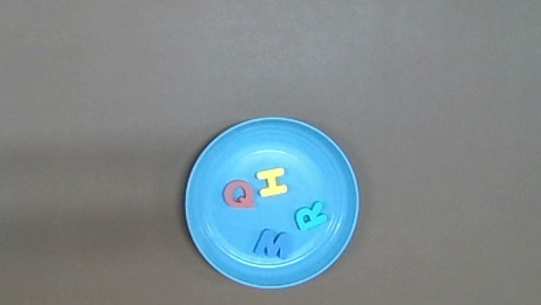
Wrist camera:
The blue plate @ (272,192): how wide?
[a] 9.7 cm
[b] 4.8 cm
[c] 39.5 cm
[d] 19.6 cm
[d]
